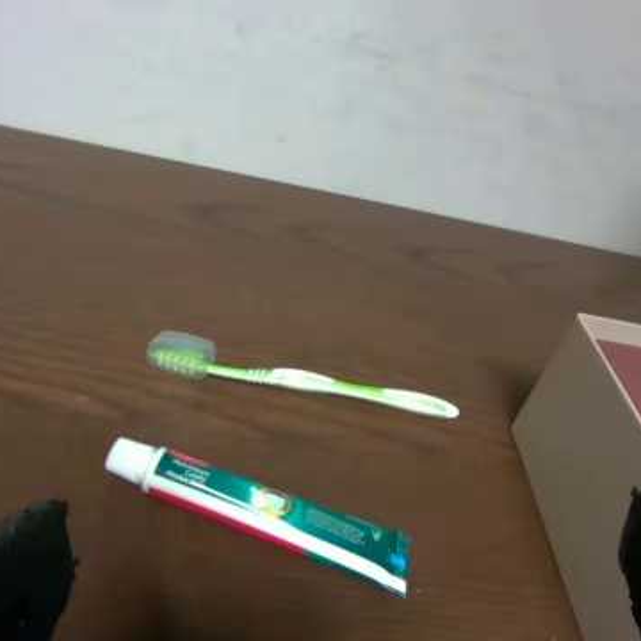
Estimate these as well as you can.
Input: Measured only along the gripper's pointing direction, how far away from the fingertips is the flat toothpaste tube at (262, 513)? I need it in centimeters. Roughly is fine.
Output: 12
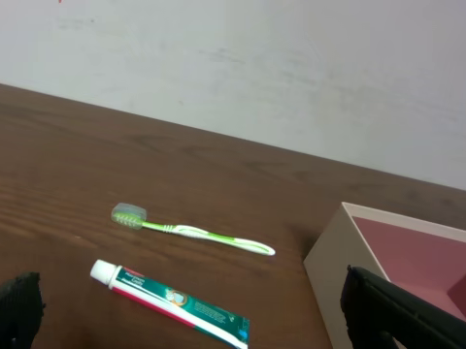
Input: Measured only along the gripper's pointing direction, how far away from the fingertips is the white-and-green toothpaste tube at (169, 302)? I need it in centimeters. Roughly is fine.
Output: 12
